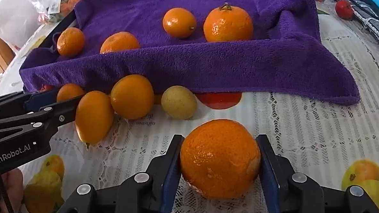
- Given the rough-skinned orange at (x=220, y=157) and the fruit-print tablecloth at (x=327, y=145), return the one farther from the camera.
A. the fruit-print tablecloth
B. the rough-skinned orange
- A. the fruit-print tablecloth
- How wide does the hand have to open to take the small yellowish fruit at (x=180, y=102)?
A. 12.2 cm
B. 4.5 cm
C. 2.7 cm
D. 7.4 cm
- C. 2.7 cm
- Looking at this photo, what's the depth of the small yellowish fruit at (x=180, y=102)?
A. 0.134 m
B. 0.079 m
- A. 0.134 m
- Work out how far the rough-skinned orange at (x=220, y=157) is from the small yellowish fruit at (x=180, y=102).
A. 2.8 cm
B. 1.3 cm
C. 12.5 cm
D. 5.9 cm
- D. 5.9 cm
